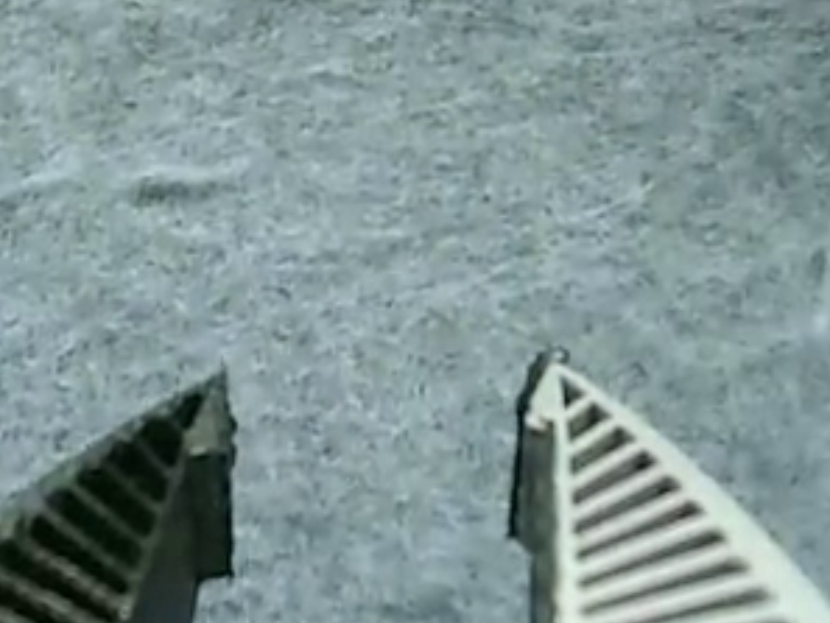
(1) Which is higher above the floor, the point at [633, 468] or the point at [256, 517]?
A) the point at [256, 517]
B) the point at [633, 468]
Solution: B
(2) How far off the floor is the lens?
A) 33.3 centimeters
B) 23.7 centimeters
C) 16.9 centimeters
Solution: C
